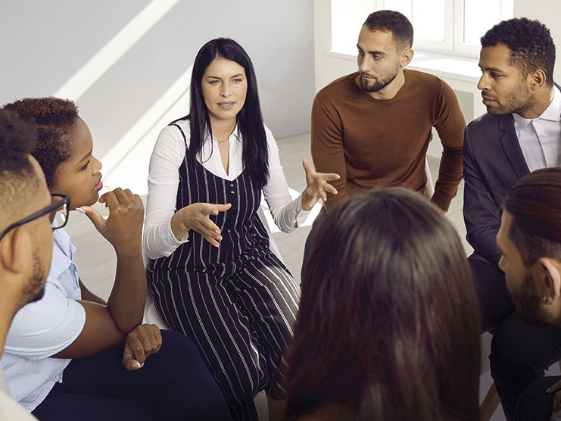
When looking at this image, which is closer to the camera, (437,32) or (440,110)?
(440,110)

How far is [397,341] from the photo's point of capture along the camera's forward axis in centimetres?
95

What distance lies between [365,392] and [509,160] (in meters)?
1.48

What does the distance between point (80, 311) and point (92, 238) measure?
88.7 inches

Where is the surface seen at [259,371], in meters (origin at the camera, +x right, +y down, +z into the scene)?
(-0.06, 0.45, 1.91)

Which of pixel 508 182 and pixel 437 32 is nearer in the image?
pixel 508 182

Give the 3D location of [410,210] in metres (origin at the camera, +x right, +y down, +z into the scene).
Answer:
(0.19, 0.00, 0.99)

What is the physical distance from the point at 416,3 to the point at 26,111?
383 centimetres

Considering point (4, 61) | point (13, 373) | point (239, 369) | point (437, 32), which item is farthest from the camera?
point (437, 32)

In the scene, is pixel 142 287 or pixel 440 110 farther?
pixel 440 110

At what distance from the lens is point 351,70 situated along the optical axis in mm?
4927

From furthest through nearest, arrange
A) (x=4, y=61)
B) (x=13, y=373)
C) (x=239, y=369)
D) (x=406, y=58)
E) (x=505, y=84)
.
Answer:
1. (x=4, y=61)
2. (x=406, y=58)
3. (x=505, y=84)
4. (x=239, y=369)
5. (x=13, y=373)

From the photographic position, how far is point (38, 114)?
1.75 meters

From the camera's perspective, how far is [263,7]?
16.6ft

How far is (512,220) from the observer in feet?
4.93

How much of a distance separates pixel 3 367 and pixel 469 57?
12.6 ft

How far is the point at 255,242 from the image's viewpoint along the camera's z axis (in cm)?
225

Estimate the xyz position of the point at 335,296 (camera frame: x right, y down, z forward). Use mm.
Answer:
(78, 123, 977)

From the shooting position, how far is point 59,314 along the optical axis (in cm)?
155

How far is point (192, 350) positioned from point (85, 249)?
6.66 feet

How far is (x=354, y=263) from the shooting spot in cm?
96

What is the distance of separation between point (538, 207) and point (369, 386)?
26.9 inches

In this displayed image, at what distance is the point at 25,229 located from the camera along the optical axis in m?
1.07
